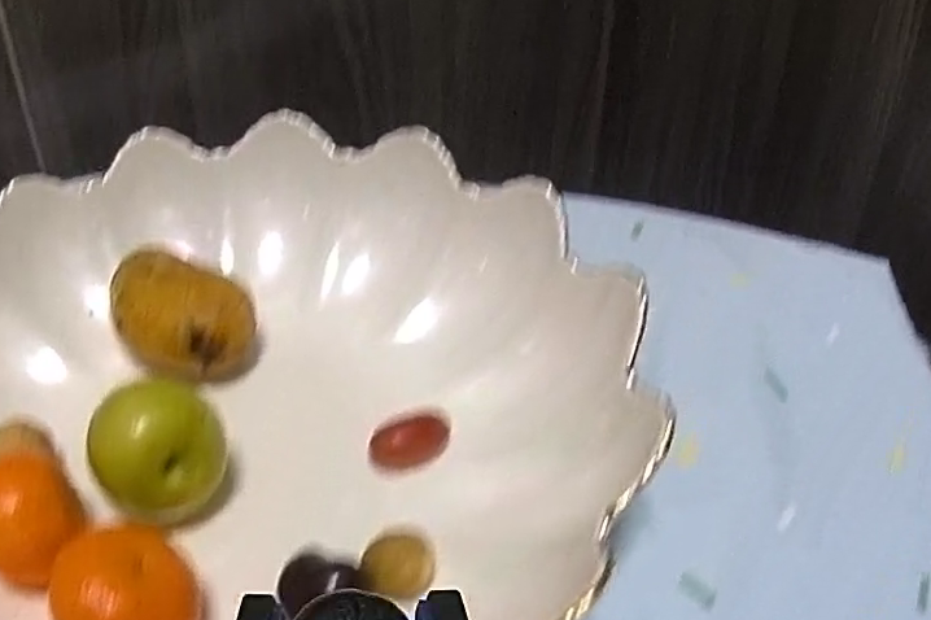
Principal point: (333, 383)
Question: Output the position of the green apple relative to the camera: x, y, z in centimeters, axes x right, y down, z forward.
Answer: (-6.0, 1.2, 24.8)

